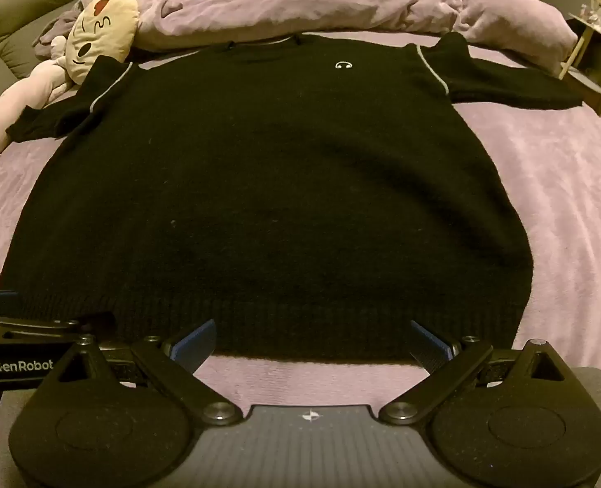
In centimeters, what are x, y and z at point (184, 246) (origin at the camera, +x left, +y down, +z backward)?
(9.3, 0.2, -23.8)

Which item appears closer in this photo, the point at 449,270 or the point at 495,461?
the point at 495,461

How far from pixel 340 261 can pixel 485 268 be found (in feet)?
0.388

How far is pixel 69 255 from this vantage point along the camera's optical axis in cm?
25.2

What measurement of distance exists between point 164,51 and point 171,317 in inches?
28.89

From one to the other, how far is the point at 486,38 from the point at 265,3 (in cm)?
54.1

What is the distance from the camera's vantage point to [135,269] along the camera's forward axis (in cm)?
23.6

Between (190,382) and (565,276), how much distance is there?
0.975ft

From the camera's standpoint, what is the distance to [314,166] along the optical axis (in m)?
0.278

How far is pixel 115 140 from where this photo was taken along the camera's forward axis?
358 mm

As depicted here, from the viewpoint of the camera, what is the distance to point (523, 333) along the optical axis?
0.188 meters

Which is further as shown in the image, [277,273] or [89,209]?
[89,209]

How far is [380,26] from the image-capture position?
59.8cm

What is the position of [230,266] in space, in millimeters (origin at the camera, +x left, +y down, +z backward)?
(52, 17, -227)

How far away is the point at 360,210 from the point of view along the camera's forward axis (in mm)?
247

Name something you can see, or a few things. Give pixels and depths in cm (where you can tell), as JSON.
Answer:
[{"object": "small side table", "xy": [585, 81]}, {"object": "bunched lilac duvet", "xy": [327, 3], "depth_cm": 55.5}, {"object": "hem", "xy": [306, 333], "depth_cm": 20.4}]

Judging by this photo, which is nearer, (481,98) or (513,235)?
(513,235)

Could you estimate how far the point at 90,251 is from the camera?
0.252 metres
